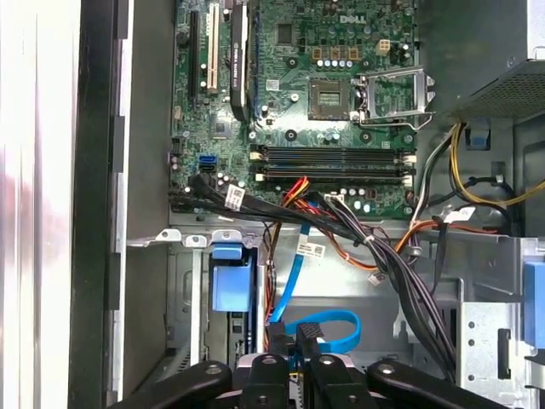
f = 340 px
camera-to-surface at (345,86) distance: 0.340 m.
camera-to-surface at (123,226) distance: 0.188 m.
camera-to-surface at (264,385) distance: 0.096 m.
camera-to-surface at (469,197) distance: 0.307 m.
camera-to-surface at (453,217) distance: 0.265 m.
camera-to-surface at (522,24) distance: 0.207 m.
